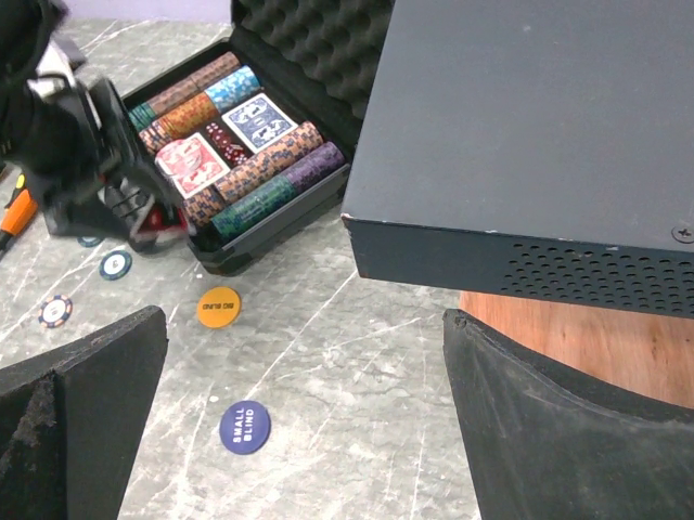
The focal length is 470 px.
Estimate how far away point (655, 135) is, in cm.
14.9
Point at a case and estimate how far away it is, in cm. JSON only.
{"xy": [306, 42], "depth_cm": 56.4}
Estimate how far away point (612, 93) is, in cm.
16.1
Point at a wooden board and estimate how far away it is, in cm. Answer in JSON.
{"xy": [660, 356], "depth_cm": 39.2}
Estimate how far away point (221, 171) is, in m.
0.57
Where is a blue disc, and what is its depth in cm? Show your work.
Pixel: (245, 423)
Edge pixels: (245, 401), (245, 454)
Size in the image = 454 - 401 = 53 px
True size ≈ 4.7 cm
Depth = focal length × true size / size in the image = 470 × 4.7 / 53 = 41.7 cm
